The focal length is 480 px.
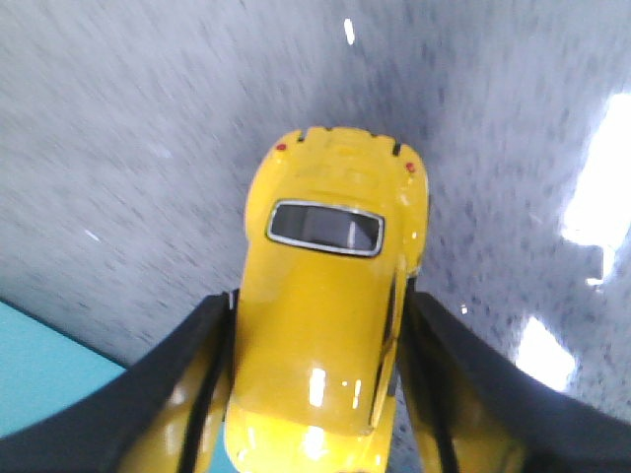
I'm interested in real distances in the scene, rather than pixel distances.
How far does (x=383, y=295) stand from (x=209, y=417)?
0.044 metres

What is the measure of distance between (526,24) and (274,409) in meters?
0.148

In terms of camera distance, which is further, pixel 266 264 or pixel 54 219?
pixel 54 219

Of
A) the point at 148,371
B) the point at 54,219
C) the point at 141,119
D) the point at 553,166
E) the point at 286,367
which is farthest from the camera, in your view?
the point at 54,219

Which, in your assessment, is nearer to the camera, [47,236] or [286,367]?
[286,367]

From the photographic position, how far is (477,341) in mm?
91

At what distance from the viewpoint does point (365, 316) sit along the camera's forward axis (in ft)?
0.348

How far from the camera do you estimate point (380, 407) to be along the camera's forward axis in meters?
0.108

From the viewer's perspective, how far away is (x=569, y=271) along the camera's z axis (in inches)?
6.80

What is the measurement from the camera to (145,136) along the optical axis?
0.226 meters

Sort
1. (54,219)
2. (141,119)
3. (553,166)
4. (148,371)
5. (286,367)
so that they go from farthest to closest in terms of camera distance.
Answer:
(54,219) → (141,119) → (553,166) → (286,367) → (148,371)

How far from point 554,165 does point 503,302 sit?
53 millimetres

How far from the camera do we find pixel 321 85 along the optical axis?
0.638 ft

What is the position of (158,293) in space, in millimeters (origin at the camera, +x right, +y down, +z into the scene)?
(-76, 38, 235)

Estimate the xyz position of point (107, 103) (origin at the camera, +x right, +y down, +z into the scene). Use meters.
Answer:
(-0.099, -0.052, 0.230)

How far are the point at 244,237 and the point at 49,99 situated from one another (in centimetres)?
12.4

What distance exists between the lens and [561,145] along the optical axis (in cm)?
16.8

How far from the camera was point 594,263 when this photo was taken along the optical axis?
0.170 metres

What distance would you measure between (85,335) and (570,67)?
0.251 meters

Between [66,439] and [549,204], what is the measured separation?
0.162 meters

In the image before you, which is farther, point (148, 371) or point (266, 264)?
point (266, 264)

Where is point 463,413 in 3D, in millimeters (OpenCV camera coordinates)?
(24, 33, 80)

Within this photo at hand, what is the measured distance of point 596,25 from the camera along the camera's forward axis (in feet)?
0.524
